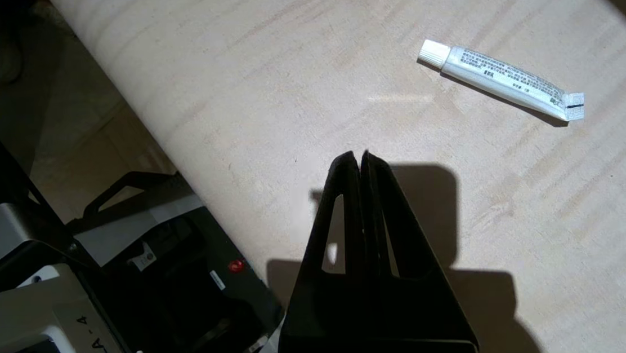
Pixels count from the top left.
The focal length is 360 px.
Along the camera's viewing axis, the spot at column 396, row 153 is 6.8 inches out.
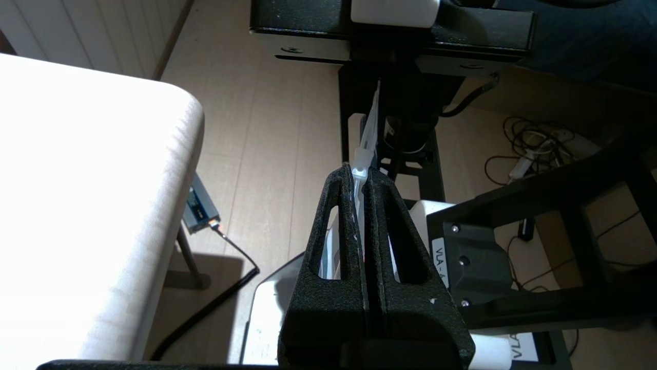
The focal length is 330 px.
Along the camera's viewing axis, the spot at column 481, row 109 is 61.8 inches out.
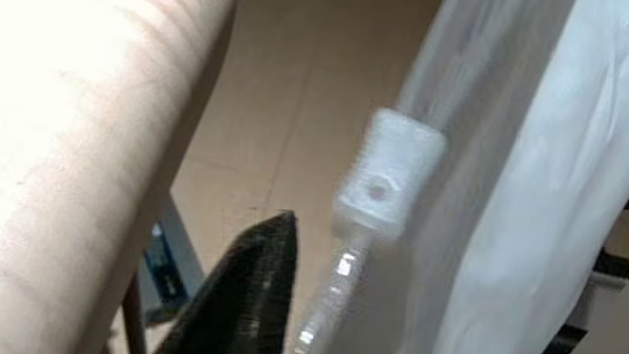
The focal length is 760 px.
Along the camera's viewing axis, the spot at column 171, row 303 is 40.0 inches out.
